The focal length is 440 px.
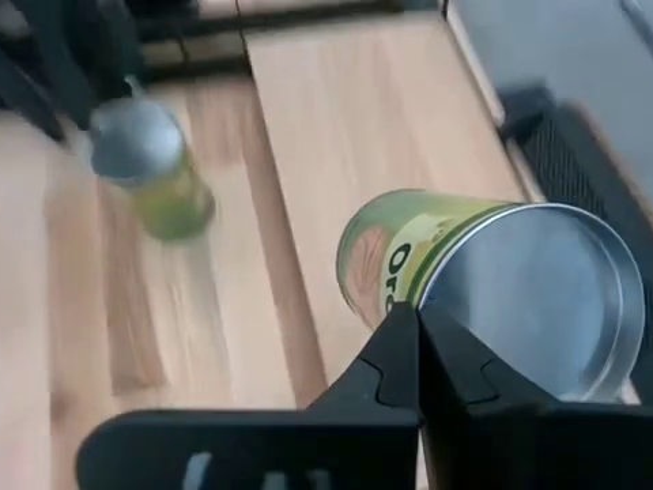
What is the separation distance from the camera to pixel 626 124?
1.457 m

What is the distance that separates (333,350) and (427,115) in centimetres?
22.0

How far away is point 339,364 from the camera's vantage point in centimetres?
30.3

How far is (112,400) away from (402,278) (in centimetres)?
30.1

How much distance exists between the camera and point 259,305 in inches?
14.36

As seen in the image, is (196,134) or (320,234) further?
(196,134)

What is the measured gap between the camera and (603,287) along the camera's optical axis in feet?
0.420

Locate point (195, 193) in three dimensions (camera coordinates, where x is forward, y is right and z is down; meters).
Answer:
(0.353, -0.101, -0.039)

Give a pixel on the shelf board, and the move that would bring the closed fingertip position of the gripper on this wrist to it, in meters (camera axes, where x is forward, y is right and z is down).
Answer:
(333, 109), offset (0.275, -0.013, -0.136)

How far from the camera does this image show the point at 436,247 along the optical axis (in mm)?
113

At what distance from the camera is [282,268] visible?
1.235ft

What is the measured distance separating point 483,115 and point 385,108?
0.089 metres

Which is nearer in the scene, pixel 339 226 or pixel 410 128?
pixel 339 226

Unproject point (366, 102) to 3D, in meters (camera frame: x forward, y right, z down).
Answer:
(0.387, 0.036, -0.125)

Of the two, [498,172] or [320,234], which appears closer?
[320,234]

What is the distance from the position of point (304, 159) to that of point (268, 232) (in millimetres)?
71

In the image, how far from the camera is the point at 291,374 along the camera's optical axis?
0.344m

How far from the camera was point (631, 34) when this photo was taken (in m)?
1.641
